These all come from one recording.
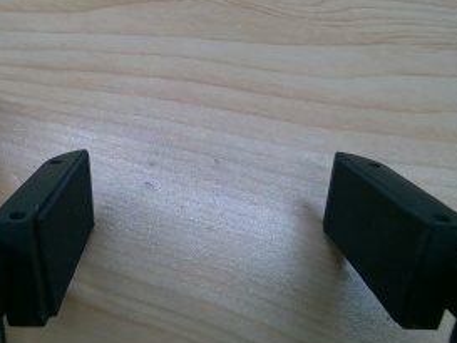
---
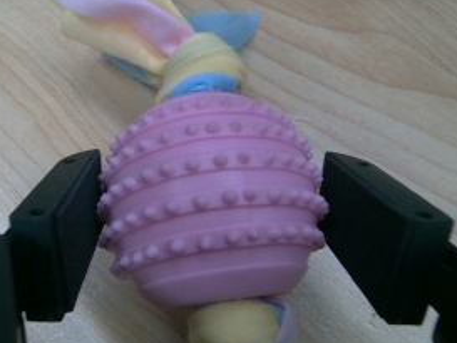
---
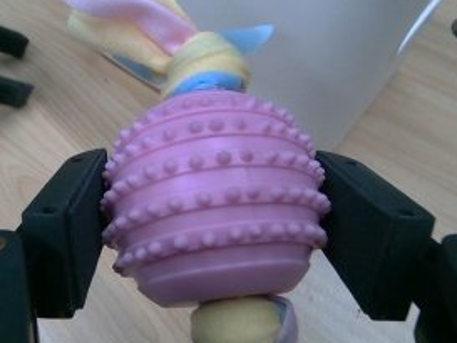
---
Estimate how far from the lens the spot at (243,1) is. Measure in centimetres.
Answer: Approximately 17.3 cm
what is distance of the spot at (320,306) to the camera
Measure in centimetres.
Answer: Approximately 22.0 cm
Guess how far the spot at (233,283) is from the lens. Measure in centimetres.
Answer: Approximately 7.3 cm
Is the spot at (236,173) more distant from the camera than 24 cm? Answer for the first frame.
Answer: No
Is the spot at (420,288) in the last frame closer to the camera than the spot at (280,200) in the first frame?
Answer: Yes
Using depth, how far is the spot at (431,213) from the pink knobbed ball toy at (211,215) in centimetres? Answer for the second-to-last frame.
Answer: Approximately 4.1 cm
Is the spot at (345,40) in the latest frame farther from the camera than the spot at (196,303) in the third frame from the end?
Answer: Yes
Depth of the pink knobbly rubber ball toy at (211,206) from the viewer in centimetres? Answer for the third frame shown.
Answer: Approximately 7.2 cm
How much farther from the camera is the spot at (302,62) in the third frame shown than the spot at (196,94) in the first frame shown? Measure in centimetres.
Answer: 5.9 cm
